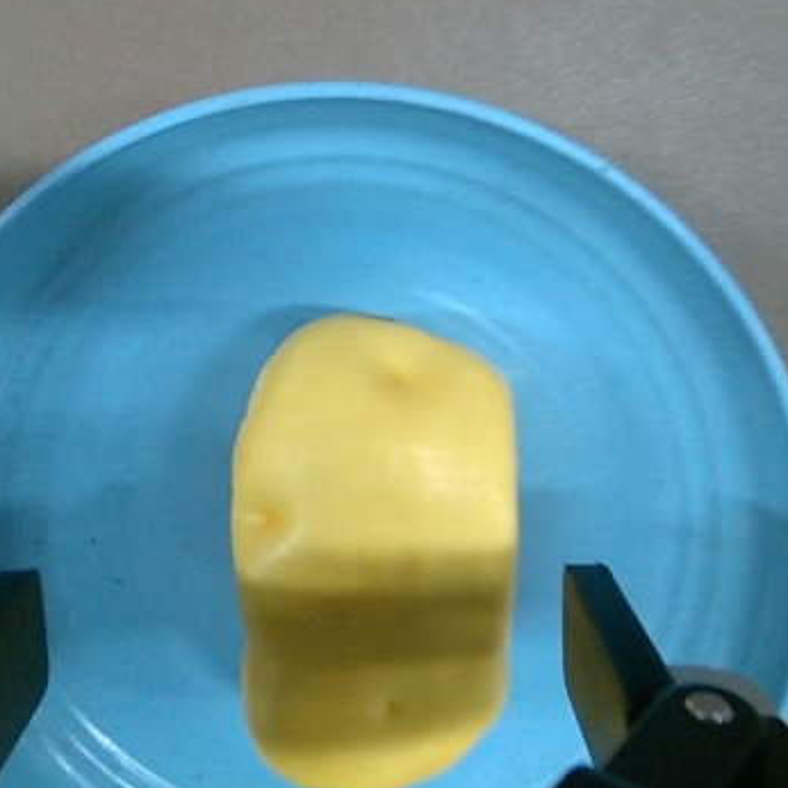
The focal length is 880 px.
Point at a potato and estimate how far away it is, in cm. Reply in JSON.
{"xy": [370, 563], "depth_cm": 16.0}
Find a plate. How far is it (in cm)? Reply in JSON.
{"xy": [85, 379], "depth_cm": 19.2}
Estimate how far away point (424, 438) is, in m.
0.17
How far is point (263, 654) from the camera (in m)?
0.17
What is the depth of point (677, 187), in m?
0.19
